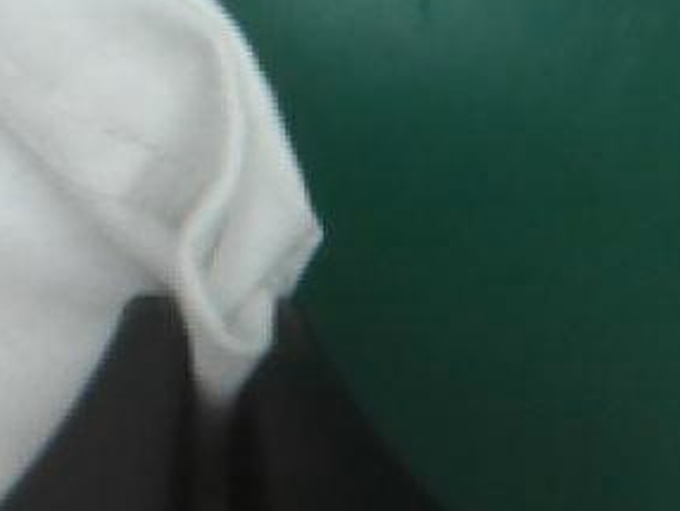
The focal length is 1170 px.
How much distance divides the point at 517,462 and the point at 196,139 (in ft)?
0.170

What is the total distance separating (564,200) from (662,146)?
0.011m

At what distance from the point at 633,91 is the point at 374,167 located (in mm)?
26

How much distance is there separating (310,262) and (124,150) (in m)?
0.022

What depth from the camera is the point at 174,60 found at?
0.103 metres

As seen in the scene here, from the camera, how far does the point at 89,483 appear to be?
84 mm

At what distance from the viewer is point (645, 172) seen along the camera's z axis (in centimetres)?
11.9

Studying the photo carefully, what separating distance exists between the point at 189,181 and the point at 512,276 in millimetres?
35

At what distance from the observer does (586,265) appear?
0.404 feet

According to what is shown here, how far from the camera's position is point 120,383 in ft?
0.322

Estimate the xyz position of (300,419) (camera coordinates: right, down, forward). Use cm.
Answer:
(-0.3, 1.3, 9.4)

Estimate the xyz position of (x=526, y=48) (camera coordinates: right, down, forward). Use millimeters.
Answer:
(17, -19, 110)

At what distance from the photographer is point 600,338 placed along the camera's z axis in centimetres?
12.7

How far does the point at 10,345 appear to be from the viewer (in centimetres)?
11.4

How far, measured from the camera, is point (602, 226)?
4.78 inches

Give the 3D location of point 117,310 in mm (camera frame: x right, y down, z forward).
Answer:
(-21, 5, 113)

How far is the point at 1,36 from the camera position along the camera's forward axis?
101 millimetres
